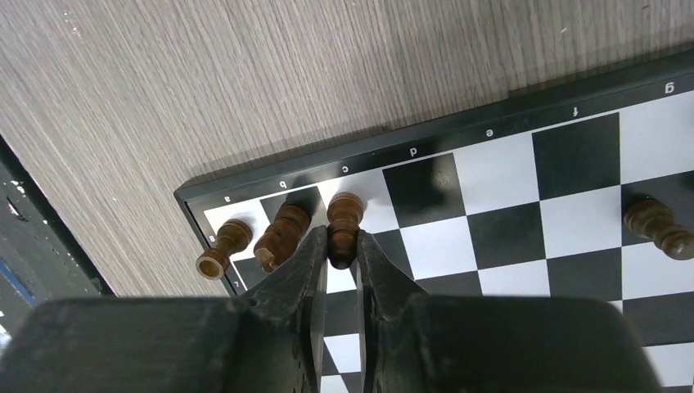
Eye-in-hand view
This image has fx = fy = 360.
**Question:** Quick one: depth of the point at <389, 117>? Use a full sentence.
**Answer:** The distance from the camera to the point at <389, 117> is 165 mm.

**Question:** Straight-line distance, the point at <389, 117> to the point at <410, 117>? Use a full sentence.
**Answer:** In the real scene, the point at <389, 117> and the point at <410, 117> are separated by 9 mm, point to point.

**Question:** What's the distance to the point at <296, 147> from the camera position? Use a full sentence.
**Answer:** The distance between the camera and the point at <296, 147> comes out to 179 mm.

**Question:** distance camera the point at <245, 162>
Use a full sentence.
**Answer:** In camera coordinates, the point at <245, 162> has a depth of 187 mm.

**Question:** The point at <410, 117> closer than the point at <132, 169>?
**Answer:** Yes.

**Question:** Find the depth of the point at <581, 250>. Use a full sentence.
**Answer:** From the viewpoint of this photo, the point at <581, 250> is 162 mm away.

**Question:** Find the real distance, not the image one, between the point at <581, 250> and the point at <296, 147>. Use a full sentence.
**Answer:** Between the point at <581, 250> and the point at <296, 147>, the distance is 144 mm.

